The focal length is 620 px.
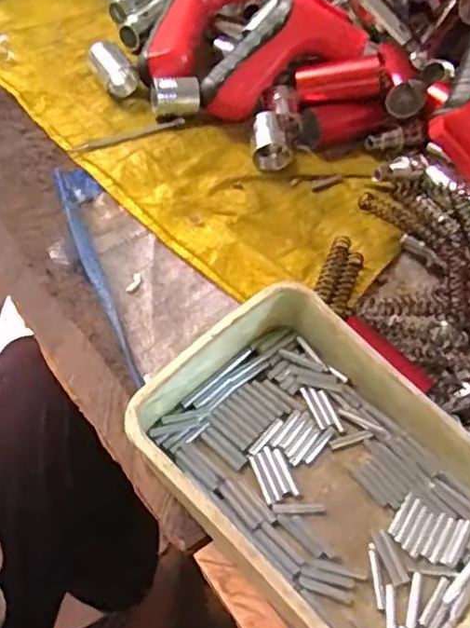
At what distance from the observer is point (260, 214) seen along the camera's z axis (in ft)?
1.454

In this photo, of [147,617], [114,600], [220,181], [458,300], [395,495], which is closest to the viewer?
[395,495]

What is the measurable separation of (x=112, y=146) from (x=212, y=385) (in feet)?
0.661

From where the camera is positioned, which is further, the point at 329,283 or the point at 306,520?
the point at 329,283

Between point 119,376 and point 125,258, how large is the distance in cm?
8.4

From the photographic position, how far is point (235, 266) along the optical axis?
1.351ft

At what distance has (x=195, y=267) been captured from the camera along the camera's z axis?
0.413 meters

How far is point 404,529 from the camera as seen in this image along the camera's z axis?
1.132ft

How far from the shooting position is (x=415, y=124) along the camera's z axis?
0.499 m

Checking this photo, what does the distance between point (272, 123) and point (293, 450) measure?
0.793ft

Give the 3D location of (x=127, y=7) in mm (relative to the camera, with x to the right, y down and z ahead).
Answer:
(-88, -252, 512)

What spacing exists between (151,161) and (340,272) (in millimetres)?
156

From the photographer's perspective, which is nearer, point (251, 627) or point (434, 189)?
point (251, 627)

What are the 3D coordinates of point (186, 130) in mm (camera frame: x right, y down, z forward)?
(-37, -138, 472)

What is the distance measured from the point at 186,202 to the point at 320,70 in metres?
0.151

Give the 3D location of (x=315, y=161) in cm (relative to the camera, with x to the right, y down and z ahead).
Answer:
(6.2, -11.7, 48.2)

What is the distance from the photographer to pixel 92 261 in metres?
0.389

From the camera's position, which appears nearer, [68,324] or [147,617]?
[68,324]

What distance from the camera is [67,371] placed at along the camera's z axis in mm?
362

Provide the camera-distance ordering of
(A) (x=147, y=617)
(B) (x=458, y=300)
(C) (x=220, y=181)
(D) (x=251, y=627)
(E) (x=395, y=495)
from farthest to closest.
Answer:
1. (A) (x=147, y=617)
2. (C) (x=220, y=181)
3. (B) (x=458, y=300)
4. (E) (x=395, y=495)
5. (D) (x=251, y=627)

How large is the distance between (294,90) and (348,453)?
0.281m

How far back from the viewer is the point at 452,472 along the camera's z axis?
0.356 meters

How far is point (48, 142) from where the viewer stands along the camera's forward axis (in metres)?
0.447
